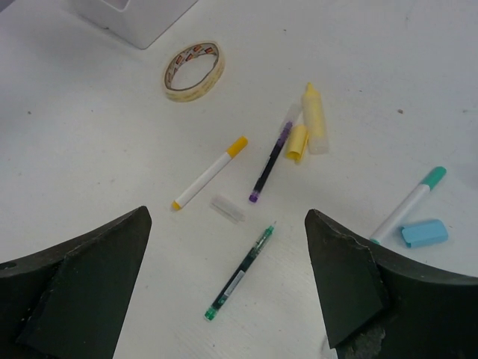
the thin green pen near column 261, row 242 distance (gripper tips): 17.8 centimetres.
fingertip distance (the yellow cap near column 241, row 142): 22.7 centimetres.
